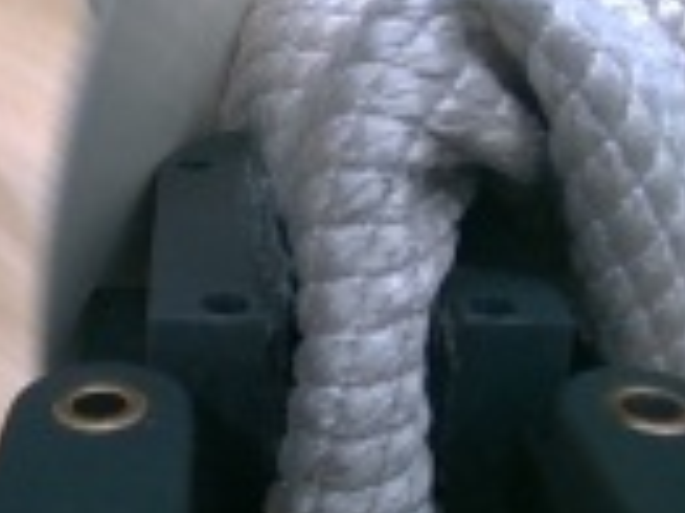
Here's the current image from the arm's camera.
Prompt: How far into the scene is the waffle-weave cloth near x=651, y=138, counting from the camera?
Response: It's about 3.4 in away.

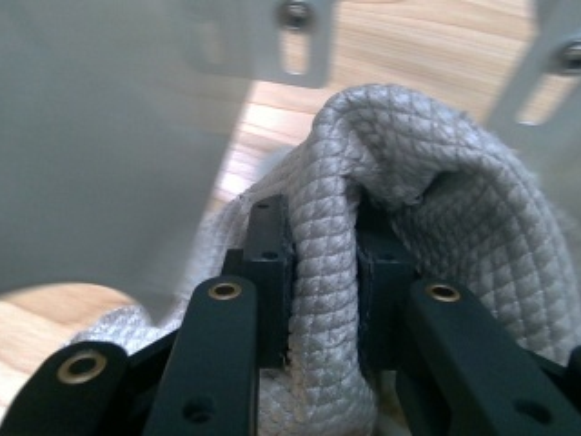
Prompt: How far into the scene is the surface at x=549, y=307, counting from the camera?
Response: It's about 3.0 in away.

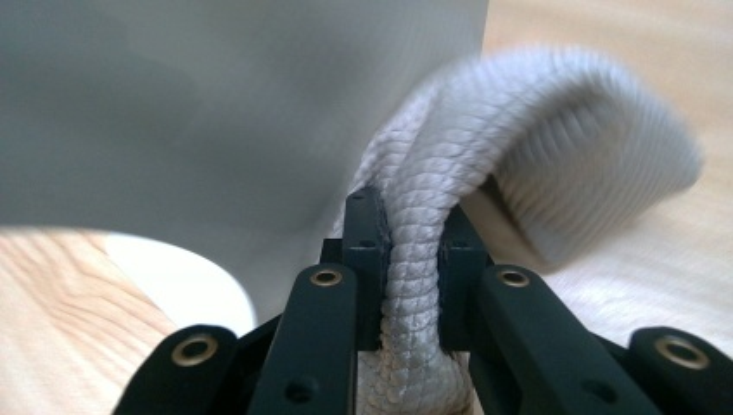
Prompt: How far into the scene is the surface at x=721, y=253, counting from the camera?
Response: It's about 4.5 in away.

